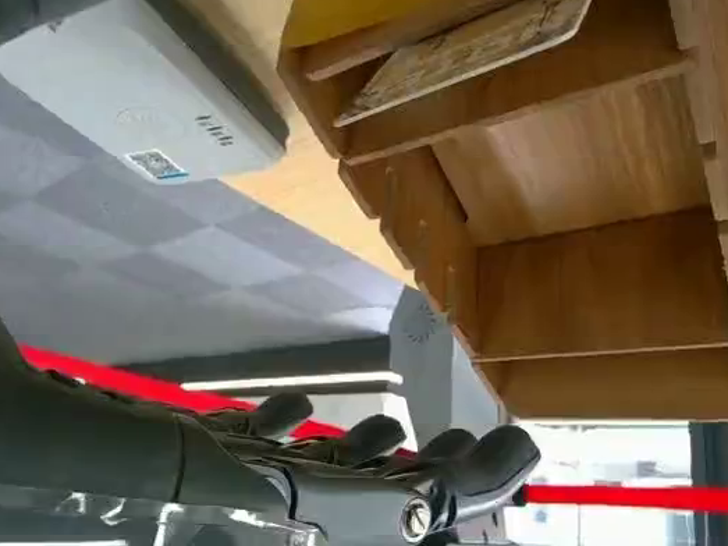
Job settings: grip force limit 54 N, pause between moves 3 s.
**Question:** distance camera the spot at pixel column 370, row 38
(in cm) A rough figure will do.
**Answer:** That's 16 cm.

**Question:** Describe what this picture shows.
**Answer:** A dark robotic hand is near a brown wooden rack holding a patterned flat piece, with a white device, a tiled grey floor and a bright red strip also in view.

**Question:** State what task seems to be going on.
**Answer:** Handling a flat piece at a rack

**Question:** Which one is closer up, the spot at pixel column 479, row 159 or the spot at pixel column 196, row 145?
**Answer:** Closer: the spot at pixel column 479, row 159

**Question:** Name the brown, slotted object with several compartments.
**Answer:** A wooden rack

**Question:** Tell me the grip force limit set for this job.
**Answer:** The grip force limit is 54 N.

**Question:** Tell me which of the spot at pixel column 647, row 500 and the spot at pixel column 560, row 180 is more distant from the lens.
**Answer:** The spot at pixel column 647, row 500 is deeper.

